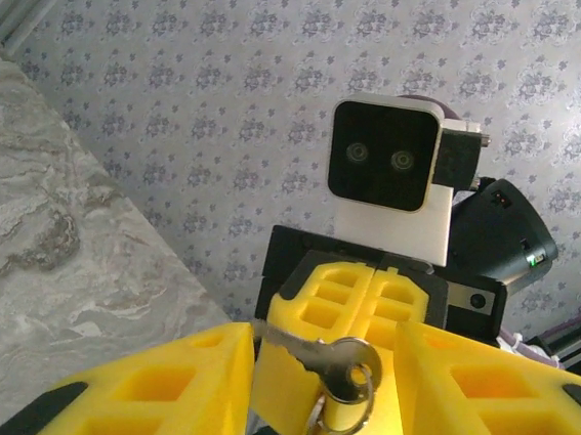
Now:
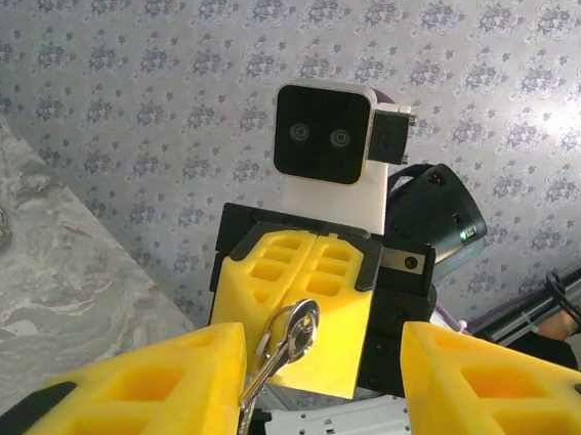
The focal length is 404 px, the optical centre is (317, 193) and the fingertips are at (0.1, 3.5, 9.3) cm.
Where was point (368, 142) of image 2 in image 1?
[434, 165]
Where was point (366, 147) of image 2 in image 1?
[431, 171]
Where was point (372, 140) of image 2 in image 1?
[438, 163]
